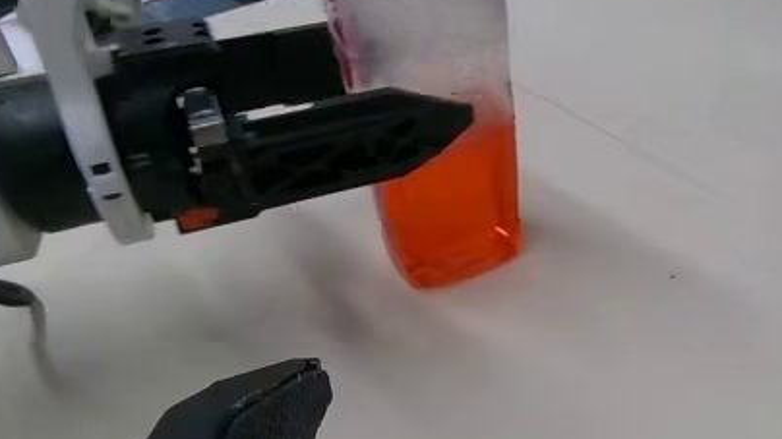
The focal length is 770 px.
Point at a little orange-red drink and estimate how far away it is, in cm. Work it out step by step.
Location: (453, 204)
Edge pixels: (343, 73), (508, 52)
Apparent size = sqrt((508 - 343)**2 + (73 - 52)**2) = 166 px
True size ~ 5.7 cm
Depth = focal length * true size / apparent size = 770 * 5.7 / 166 = 26.4 cm
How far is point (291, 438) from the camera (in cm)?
9.0
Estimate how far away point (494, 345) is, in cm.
27.7
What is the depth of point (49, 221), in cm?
23.0
